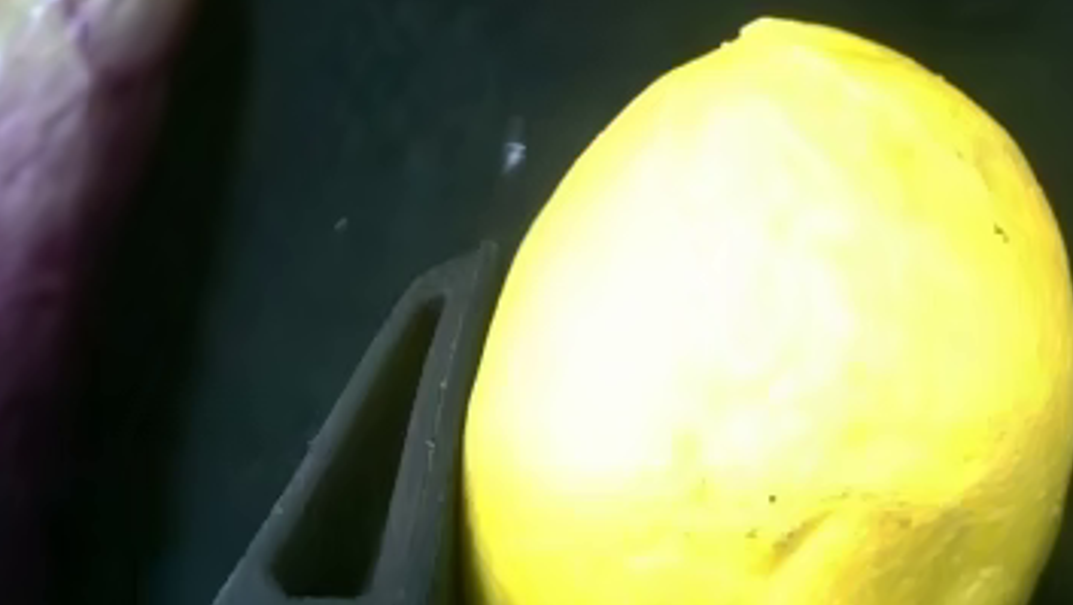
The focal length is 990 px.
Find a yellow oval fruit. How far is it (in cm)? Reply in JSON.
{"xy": [770, 451], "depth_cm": 9.0}
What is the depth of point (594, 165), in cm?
10.9
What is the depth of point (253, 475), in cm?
15.7
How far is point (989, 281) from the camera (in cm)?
9.8
